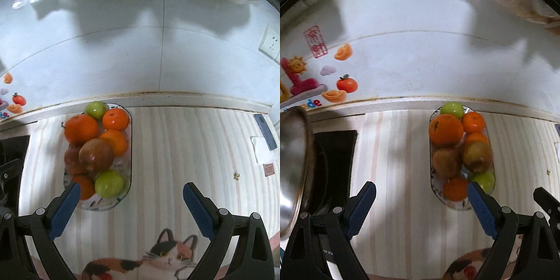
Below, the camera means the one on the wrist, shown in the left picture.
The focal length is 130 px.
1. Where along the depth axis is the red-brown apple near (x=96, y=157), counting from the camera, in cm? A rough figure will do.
The red-brown apple near (x=96, y=157) sits about 22 cm away.
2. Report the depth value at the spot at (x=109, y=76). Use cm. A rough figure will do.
29 cm or so.
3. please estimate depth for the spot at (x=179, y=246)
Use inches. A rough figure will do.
Depth: 8 in.
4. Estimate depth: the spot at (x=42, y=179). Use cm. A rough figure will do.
I'd estimate 28 cm.
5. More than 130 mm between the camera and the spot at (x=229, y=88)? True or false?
True.
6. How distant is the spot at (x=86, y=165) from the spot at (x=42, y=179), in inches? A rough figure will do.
About 8 in, straight-line.
